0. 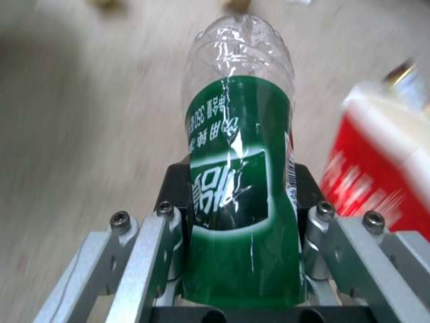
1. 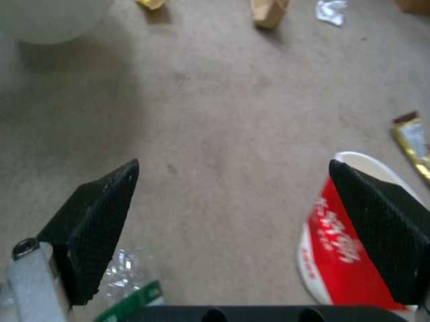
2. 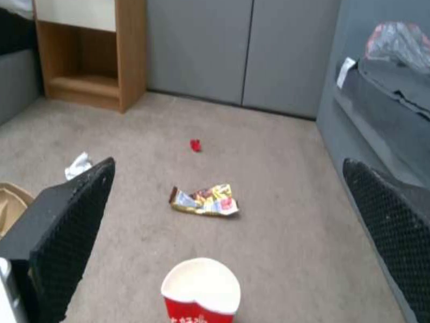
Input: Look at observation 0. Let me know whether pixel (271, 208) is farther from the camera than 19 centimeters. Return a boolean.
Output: false
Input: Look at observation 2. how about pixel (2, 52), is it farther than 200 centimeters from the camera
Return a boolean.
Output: false
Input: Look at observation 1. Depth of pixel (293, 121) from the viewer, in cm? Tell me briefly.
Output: Roughly 36.7 centimeters from the viewpoint.
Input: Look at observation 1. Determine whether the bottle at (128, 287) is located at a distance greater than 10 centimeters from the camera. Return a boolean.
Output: true
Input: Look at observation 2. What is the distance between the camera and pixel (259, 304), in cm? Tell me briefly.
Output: 52.5 centimeters or so.
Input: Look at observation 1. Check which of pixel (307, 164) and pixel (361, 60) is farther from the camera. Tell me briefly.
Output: Pixel (361, 60) is further.
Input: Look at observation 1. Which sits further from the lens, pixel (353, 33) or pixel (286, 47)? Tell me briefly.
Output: Looks like pixel (353, 33).
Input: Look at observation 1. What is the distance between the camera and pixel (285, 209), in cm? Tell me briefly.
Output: Close to 28.3 centimeters.
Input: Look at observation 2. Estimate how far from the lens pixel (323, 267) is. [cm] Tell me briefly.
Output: The depth is 62.7 centimeters.
